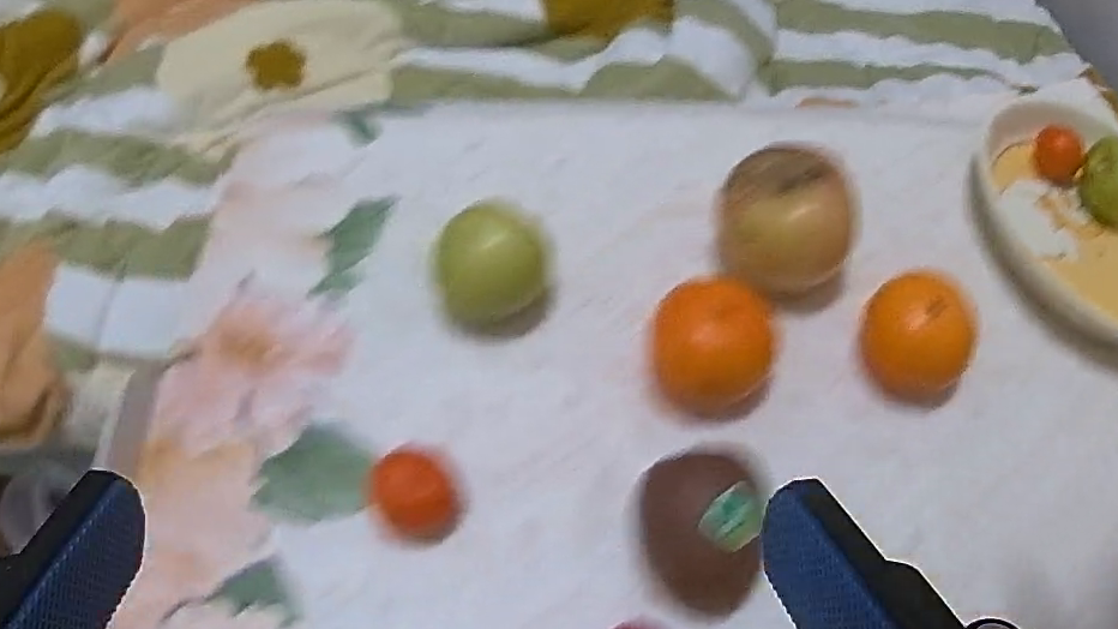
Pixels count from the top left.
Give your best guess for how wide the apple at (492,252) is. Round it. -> approximately 0.05 meters
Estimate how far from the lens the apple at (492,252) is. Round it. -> approximately 0.32 meters
